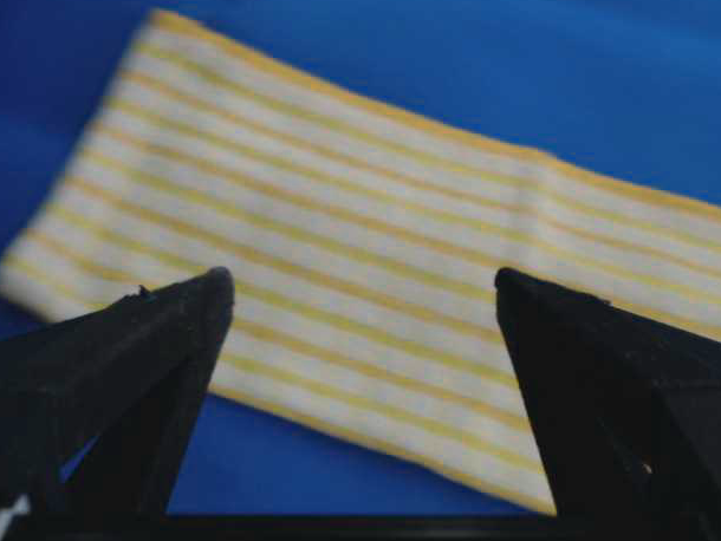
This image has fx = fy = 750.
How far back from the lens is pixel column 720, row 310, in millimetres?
277
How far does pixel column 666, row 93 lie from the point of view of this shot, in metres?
0.325
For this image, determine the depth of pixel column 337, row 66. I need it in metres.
0.321
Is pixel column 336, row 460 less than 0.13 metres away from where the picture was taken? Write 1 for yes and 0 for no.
0
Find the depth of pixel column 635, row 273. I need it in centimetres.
28.1
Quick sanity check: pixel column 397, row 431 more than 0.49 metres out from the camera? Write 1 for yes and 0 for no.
0
